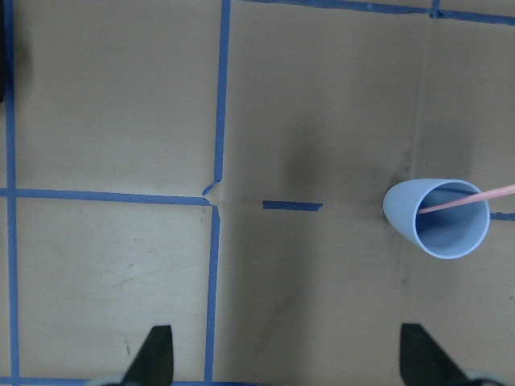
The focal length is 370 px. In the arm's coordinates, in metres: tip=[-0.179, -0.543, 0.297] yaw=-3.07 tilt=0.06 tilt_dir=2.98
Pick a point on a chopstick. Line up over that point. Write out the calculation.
Chopstick: at (475, 196)
Going straight down, the gripper lands at: (255, 212)
Offset right in the image ≈ 0.204 m
Offset up in the image ≈ 0.031 m
Image right, in the arm's axes = (cos(yaw), sin(yaw)) = (cos(-3.07), sin(-3.07)) = (-0.997, -0.072)
Image up, in the arm's axes = (-sin(yaw), cos(yaw)) = (0.072, -0.997)
Move = offset right * image right + offset up * image up = 0.204 * (-0.997, -0.072) + 0.031 * (0.072, -0.997) = (-0.201, -0.046) m
Target = tip + move = (-0.179, -0.543) + (-0.201, -0.046) = (-0.380, -0.589) m
Length of the move = sqrt((-0.201)^2 + (-0.046)^2) = 0.206 m
Lined up already (within 0.02 m)? 0.206 >= 0.02, so no
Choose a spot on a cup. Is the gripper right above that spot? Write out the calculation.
Cup: at (437, 218)
Going straight down, the gripper lands at: (255, 212)
Offset right in the image ≈ 0.215 m
Offset up in the image ≈ -0.007 m
Image right, in the arm's axes = (cos(yaw), sin(yaw)) = (cos(-3.07), sin(-3.07)) = (-0.997, -0.072)
Image up, in the arm's axes = (-sin(yaw), cos(yaw)) = (0.072, -0.997)
Move = offset right * image right + offset up * image up = 0.215 * (-0.997, -0.072) + (-0.007) * (0.072, -0.997) = (-0.215, -0.009) m
Target = tip + move = (-0.179, -0.543) + (-0.215, -0.009) = (-0.394, -0.552) m
Length of the move = sqrt((-0.215)^2 + (-0.009)^2) = 0.215 m
Lined up (within 0.02 m)? 0.215 >= 0.02, so no
